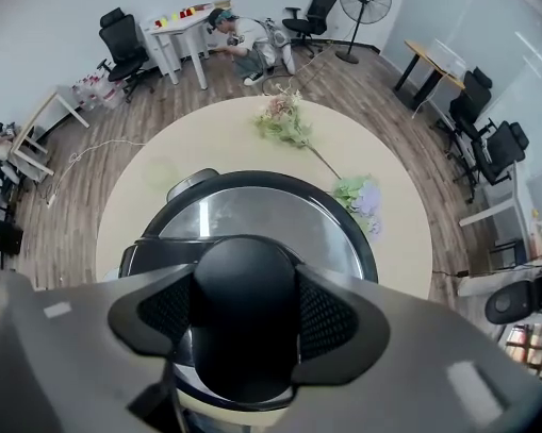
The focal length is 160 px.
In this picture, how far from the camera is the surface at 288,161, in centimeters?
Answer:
42.3 cm or so.
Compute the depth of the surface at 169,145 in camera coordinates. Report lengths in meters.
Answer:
I'd say 0.411 m.
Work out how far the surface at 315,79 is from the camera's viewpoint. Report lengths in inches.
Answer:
61.7 in.
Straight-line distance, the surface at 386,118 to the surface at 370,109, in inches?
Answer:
That's roughly 8.7 in.
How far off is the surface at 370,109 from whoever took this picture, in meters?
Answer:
I'd say 1.513 m.
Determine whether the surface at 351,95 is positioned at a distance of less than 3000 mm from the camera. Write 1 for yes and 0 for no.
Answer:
1
